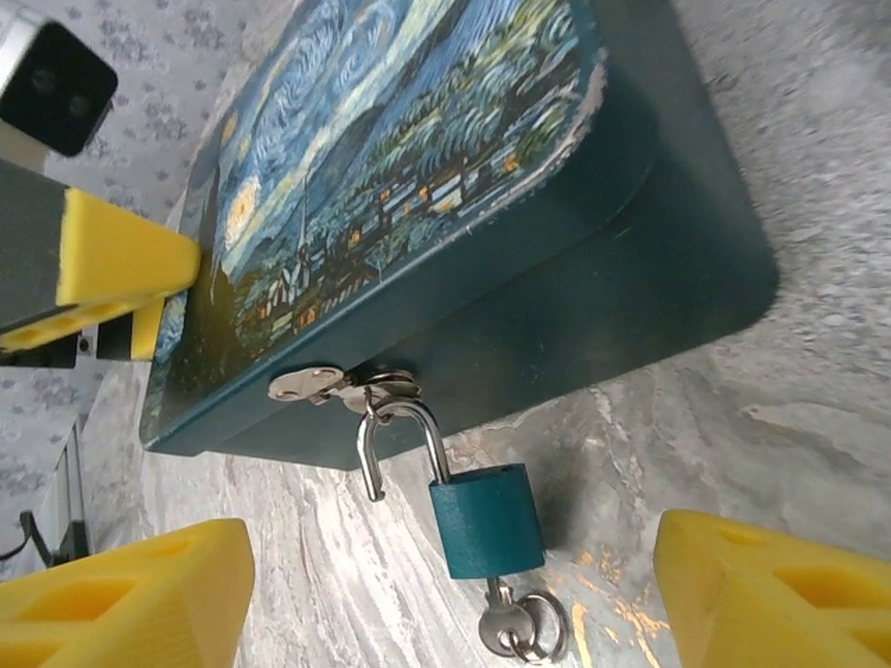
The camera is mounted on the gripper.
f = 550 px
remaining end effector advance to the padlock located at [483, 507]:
1 inch.
